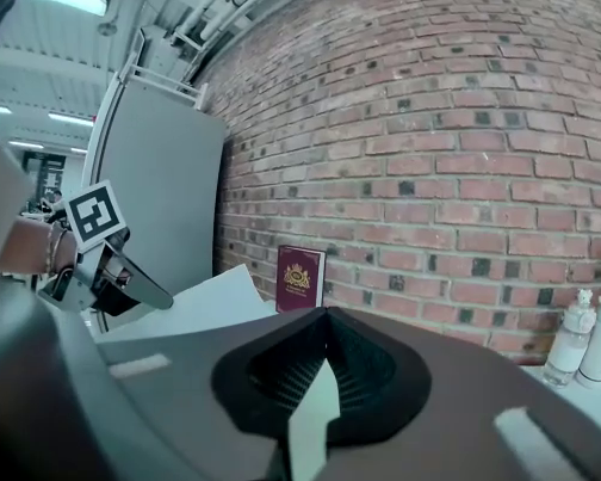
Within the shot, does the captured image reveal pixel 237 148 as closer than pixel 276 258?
No

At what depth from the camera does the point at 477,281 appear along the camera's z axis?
0.28 m

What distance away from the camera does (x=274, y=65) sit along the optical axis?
0.64m

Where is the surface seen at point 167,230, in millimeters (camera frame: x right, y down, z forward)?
(-530, -26, 651)

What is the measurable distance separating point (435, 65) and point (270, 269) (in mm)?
844

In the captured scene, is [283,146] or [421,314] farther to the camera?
[283,146]

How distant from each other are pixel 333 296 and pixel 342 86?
0.66 meters

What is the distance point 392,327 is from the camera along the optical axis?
0.08 metres

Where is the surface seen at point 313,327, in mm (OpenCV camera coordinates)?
(6, 49, 97)

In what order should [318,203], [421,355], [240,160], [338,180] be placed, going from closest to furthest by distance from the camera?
[421,355] < [338,180] < [318,203] < [240,160]

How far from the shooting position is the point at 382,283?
420mm

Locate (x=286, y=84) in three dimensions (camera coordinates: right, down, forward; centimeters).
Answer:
(-7.9, -64.1, 59.0)

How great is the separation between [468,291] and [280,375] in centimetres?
43.5

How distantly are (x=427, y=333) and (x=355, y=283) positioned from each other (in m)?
0.41

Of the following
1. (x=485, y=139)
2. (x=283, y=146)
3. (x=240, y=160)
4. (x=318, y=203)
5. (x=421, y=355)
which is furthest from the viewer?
(x=240, y=160)

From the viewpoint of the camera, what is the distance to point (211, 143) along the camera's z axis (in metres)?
0.72

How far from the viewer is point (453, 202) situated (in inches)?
11.86

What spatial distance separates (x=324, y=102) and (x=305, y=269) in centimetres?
53.8

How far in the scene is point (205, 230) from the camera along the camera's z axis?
787 mm

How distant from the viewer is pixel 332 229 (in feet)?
1.65

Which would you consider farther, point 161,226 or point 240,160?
point 240,160

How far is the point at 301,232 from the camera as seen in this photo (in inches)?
22.59

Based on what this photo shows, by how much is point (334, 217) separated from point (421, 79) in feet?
1.52
